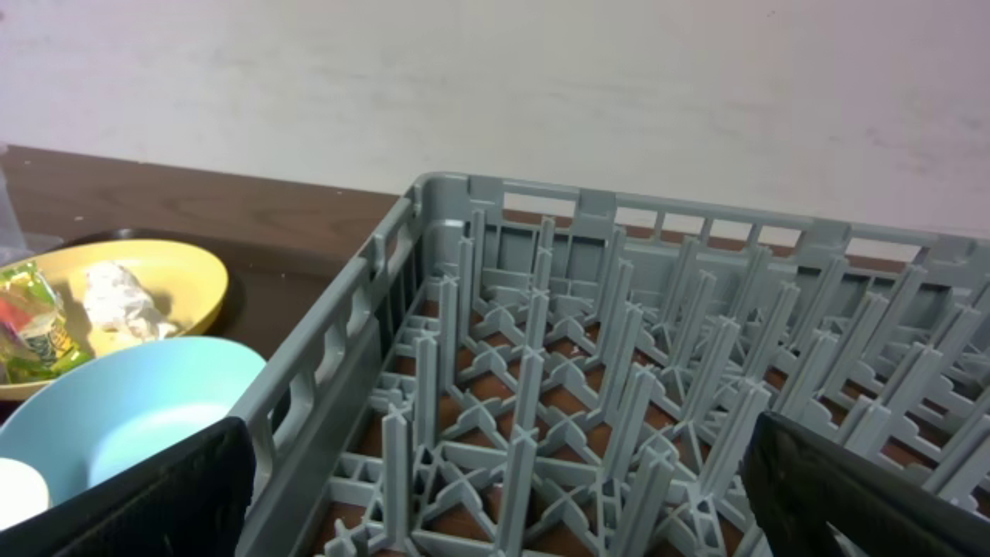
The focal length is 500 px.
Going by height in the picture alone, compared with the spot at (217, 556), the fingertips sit higher.
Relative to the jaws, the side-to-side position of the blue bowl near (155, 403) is 0.20 m left.
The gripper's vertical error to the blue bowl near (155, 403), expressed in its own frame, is 0.12 m down.
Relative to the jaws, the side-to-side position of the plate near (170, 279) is 0.27 m left.
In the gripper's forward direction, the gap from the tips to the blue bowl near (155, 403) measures 0.16 m.
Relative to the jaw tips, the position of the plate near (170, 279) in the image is higher.
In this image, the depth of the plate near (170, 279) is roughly 0.42 m.
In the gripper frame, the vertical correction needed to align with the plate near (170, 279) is 0.10 m down.
